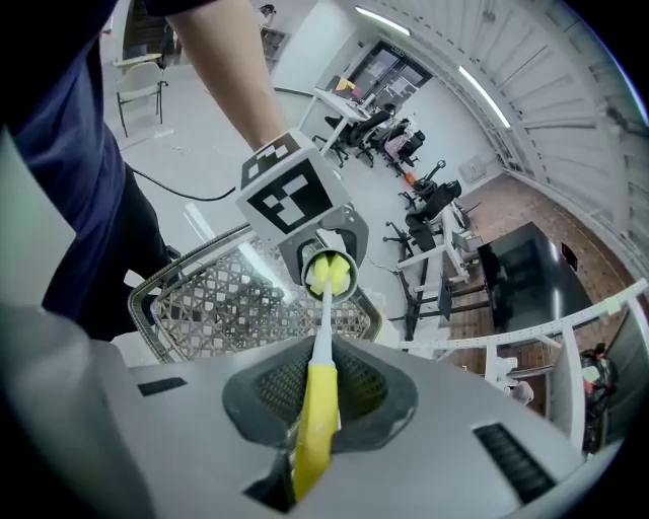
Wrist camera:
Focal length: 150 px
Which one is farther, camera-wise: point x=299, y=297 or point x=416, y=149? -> Point x=416, y=149
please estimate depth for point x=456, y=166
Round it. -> 2.8 meters
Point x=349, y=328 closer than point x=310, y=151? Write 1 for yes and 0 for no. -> 0
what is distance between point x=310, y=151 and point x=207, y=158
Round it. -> 2.0 meters
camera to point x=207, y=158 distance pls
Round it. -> 1.2 meters
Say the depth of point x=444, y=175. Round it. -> 3.1 meters
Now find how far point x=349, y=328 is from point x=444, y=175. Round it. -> 4.7 meters
